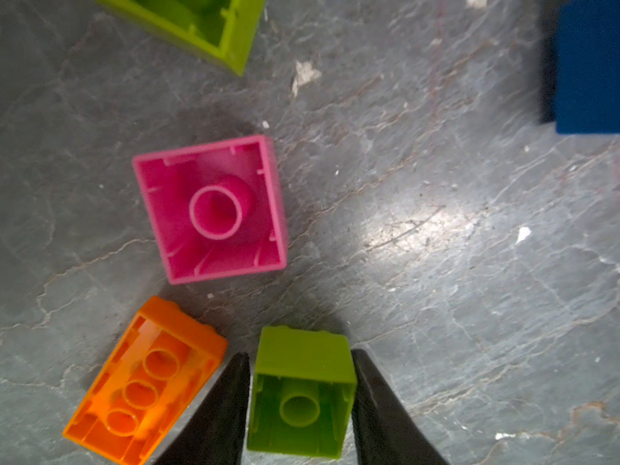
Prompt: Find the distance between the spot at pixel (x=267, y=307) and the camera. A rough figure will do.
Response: approx. 10 centimetres

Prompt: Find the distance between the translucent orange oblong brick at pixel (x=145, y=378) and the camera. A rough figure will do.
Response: approx. 9 centimetres

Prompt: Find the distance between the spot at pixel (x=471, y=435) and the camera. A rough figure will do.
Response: approx. 12 centimetres

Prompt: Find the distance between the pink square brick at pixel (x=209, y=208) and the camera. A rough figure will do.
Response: approx. 7 centimetres

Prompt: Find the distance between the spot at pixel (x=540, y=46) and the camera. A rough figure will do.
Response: approx. 8 centimetres

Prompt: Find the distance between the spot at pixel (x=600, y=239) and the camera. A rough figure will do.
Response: approx. 10 centimetres

